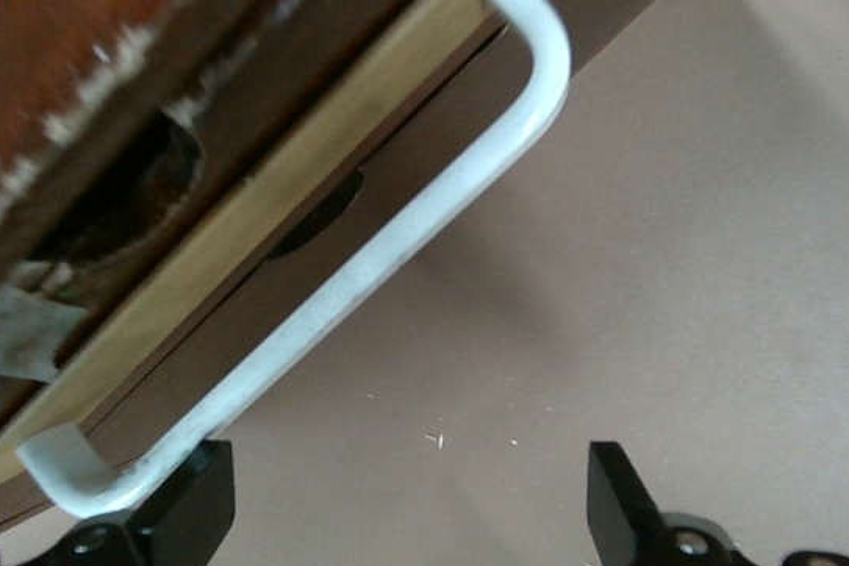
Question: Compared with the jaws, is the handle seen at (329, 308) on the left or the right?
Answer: The handle seen at (329, 308)? left.

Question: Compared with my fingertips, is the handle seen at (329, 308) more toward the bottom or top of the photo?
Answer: The handle seen at (329, 308) is nearer the top of the photo than the fingertips.

